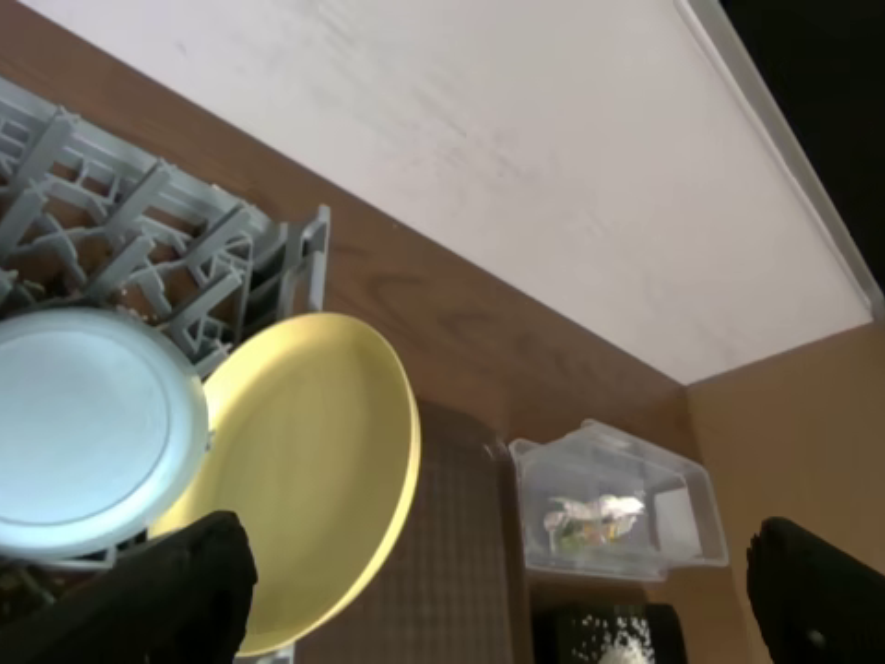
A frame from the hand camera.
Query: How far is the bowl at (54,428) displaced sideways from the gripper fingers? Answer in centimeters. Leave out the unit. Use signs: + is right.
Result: -18.4
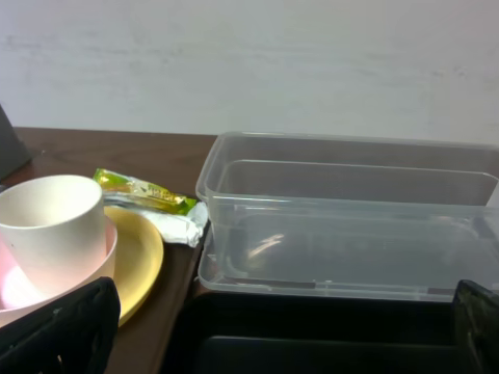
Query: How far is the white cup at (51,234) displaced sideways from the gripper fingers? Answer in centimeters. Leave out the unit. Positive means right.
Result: -16.2
